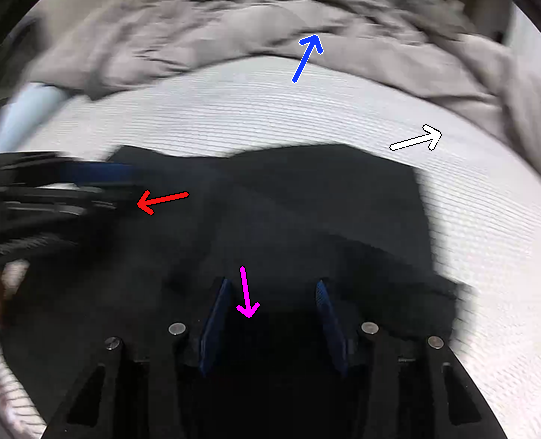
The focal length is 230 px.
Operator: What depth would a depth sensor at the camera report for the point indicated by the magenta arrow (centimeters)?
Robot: 11.8 centimetres
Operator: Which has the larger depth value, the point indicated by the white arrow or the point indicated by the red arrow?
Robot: The point indicated by the white arrow
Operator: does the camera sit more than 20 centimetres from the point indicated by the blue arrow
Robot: Yes
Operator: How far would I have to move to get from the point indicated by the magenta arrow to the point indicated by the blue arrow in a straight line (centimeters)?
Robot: 51.3 centimetres
